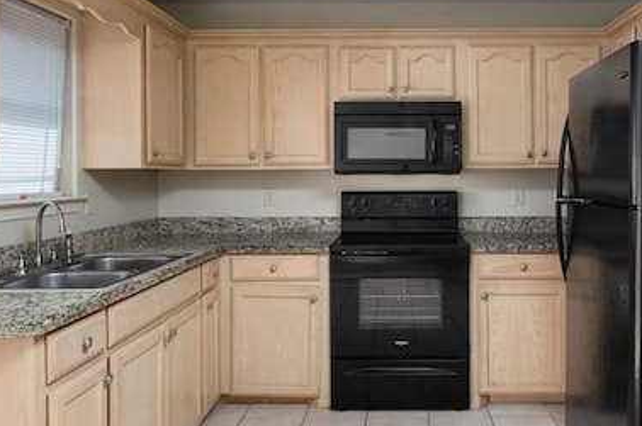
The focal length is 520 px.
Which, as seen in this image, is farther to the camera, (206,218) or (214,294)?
(206,218)

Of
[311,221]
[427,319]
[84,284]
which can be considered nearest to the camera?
[84,284]

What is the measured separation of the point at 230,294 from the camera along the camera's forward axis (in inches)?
117

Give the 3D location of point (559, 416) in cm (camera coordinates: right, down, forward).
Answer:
(125, 106, 263)

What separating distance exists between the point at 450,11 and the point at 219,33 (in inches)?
57.1

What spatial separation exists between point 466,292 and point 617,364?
3.48 ft

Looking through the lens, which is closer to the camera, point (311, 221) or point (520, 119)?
point (520, 119)

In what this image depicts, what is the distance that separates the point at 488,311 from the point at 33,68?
249 centimetres

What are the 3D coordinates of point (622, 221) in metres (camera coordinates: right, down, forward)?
(1.00, 0.03, 1.61)

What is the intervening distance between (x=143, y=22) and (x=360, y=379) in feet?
7.10

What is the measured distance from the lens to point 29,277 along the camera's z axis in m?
2.20

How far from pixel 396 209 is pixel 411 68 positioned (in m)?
0.88

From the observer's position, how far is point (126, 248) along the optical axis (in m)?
3.04

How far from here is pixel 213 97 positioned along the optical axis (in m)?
3.20

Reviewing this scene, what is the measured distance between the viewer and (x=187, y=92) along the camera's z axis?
10.6ft

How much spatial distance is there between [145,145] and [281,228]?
1.03 metres

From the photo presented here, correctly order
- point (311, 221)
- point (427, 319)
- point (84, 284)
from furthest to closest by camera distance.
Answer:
point (311, 221), point (427, 319), point (84, 284)

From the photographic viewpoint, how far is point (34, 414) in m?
1.53

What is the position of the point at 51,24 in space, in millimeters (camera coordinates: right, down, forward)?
(-1248, -899, 2613)

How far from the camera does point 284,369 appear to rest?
295cm

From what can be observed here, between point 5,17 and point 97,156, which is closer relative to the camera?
point 5,17

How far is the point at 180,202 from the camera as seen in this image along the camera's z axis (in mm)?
3599

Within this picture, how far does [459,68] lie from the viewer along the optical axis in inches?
116
